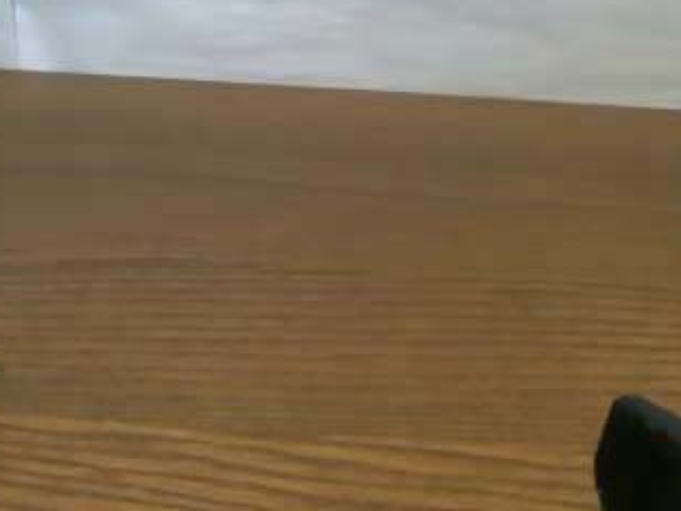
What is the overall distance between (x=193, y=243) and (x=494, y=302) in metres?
0.176

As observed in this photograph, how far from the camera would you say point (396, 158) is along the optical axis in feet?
1.756

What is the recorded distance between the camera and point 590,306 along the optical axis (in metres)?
0.419

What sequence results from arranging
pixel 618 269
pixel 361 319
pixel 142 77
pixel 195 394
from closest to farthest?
1. pixel 195 394
2. pixel 361 319
3. pixel 618 269
4. pixel 142 77

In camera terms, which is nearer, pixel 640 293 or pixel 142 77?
pixel 640 293

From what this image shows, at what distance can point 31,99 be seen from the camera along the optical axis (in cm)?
55.4

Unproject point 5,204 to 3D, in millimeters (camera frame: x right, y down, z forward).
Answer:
(-214, -32, 431)

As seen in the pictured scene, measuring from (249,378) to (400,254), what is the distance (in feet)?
0.456

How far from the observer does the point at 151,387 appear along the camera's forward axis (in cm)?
32.7

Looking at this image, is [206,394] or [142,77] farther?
[142,77]

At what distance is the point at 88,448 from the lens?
295 millimetres

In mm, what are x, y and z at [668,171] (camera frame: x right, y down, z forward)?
(243, -64, 564)

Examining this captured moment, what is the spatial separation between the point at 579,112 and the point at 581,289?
257mm

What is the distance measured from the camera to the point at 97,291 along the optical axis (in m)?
0.376

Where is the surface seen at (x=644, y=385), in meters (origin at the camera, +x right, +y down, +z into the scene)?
(0.146, 0.063, 0.372)

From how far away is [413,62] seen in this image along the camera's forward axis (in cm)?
61.9

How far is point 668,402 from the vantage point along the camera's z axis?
0.365 m

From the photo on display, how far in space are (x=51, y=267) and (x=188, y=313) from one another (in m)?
0.088

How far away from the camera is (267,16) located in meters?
0.586

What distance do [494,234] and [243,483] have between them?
0.807 feet

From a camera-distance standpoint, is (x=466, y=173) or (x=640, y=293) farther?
(x=466, y=173)

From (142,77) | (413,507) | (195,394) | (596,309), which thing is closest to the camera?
(413,507)
